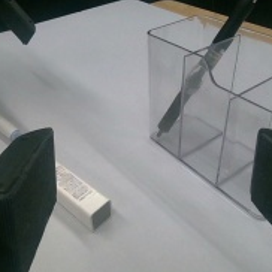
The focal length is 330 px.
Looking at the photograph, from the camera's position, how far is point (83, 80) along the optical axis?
401 mm

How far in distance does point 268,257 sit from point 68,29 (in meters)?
0.468

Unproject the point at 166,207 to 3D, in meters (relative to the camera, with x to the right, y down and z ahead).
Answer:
(0.022, 0.052, 0.242)

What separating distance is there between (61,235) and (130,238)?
0.155 feet

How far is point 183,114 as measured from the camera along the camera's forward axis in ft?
0.815

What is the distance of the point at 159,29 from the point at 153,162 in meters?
0.109

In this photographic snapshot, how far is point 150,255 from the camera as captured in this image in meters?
0.211

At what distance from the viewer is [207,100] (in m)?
0.221

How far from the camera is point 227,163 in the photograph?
0.231 metres

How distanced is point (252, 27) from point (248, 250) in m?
0.476

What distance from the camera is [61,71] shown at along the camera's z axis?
42.1 centimetres

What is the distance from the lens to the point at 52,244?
0.217 meters

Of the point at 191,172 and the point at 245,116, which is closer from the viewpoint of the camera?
the point at 245,116

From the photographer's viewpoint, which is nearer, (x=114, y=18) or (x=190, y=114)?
(x=190, y=114)

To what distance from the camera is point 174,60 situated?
23.2 centimetres

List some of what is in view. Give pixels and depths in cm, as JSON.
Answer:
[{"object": "tube", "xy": [80, 197], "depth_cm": 22.3}]

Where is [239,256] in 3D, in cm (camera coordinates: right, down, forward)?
(6.5, 7.6, 21.0)

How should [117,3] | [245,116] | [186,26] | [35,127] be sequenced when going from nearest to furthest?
[245,116] < [186,26] < [35,127] < [117,3]
